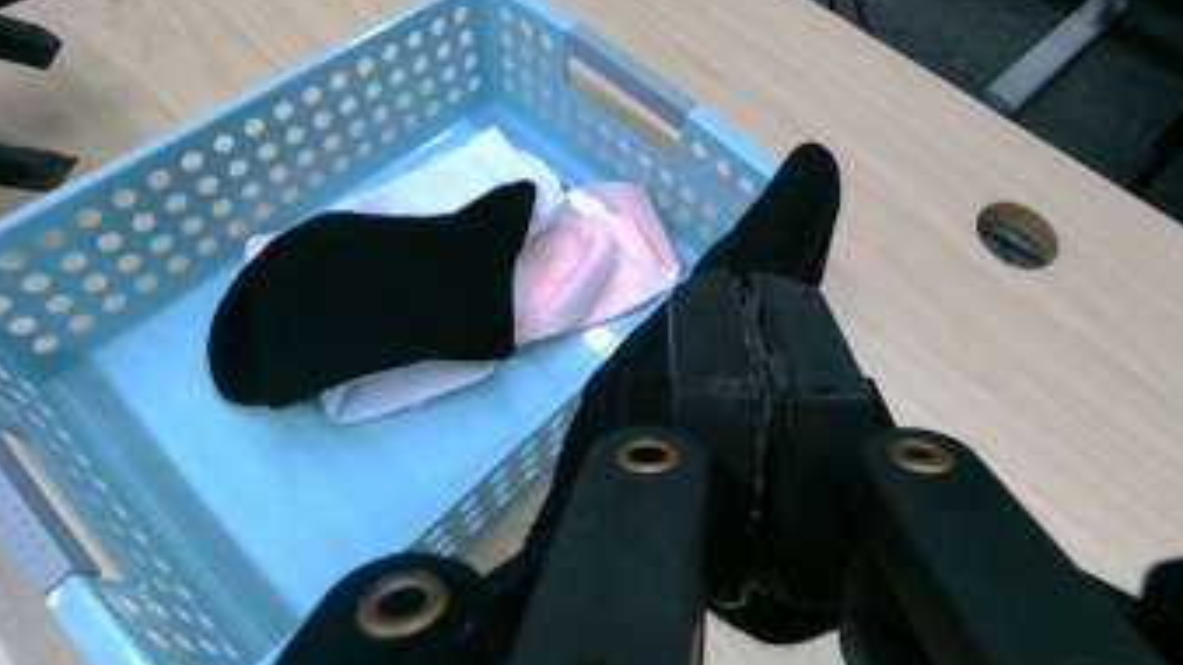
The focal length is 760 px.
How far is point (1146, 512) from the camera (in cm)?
35.8
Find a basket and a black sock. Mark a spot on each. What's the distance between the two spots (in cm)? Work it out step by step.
Basket: pixel (183, 505), depth ≈ 31.8 cm
Black sock: pixel (372, 295), depth ≈ 33.2 cm
Offset in the image plane ≈ 11.6 cm
Depth offset = 33.2 − 31.8 = 1.4 cm
Distance = √(offset in the image plane² + depth offset²) = √(11.6² + 1.4²) = 11.7 cm
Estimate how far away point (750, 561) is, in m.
0.084
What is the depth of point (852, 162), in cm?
46.4
